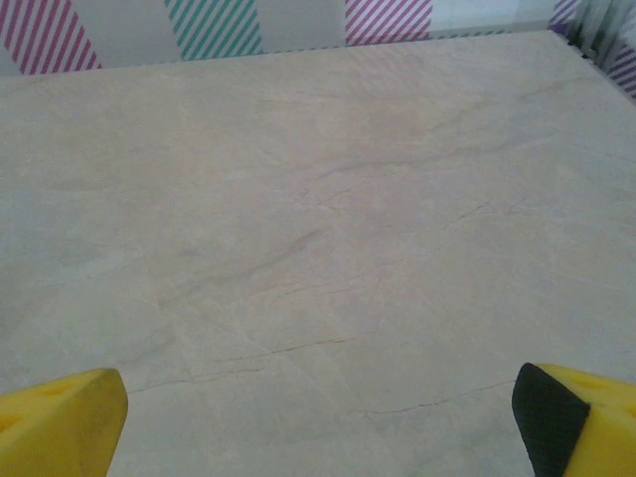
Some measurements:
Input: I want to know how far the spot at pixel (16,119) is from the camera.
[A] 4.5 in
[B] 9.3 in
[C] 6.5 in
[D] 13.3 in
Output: D
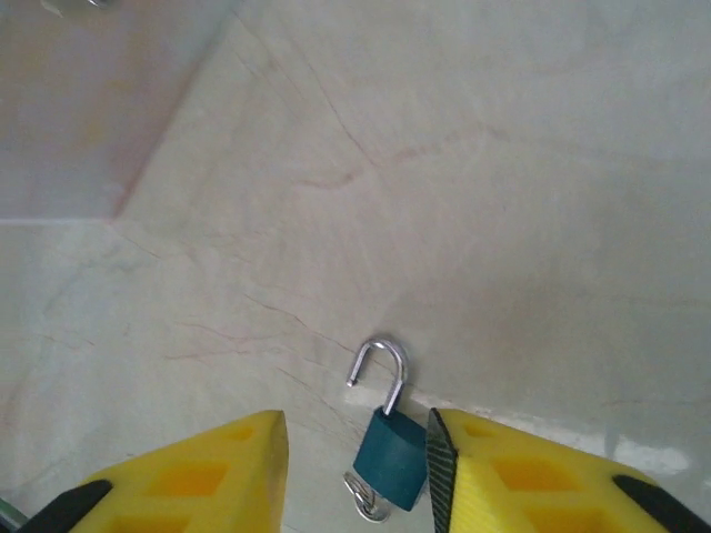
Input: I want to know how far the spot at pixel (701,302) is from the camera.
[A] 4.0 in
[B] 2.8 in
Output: A
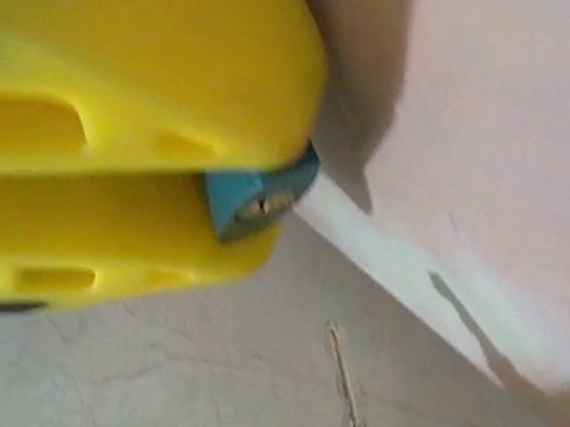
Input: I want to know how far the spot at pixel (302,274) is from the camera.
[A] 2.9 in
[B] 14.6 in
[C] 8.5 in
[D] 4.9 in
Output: C
